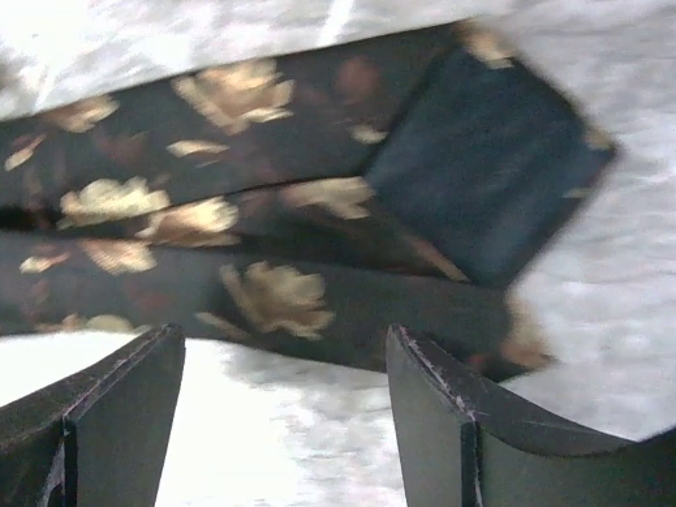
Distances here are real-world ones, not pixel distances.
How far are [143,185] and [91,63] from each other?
0.138ft

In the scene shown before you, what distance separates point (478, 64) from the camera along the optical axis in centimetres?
15.7

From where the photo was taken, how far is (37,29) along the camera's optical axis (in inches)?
6.71

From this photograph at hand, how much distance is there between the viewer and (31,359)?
182 millimetres

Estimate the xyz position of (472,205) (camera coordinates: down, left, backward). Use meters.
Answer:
(-0.013, -0.037, -0.161)

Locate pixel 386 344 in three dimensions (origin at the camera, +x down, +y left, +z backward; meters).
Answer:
(0.025, -0.013, -0.156)

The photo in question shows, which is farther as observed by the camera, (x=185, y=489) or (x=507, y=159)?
(x=185, y=489)

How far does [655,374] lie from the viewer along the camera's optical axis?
0.558 ft

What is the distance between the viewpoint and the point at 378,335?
0.159m

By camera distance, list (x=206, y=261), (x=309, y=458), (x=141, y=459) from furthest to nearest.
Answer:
(x=309, y=458)
(x=206, y=261)
(x=141, y=459)

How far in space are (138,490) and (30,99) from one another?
128mm

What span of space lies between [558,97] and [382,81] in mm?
47

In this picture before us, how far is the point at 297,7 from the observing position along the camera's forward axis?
6.52 inches

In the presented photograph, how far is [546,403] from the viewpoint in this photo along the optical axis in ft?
0.568

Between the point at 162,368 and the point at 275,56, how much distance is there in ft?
0.305

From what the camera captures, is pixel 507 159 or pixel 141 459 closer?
pixel 141 459

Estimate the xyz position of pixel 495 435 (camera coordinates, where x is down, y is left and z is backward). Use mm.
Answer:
(23, -20, -73)

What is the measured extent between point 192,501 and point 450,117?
0.146 m

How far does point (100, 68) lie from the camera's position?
0.171 m

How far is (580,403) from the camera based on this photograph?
6.78 inches

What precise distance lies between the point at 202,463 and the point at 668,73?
18.2 cm

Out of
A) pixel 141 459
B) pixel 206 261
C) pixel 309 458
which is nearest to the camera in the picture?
pixel 141 459
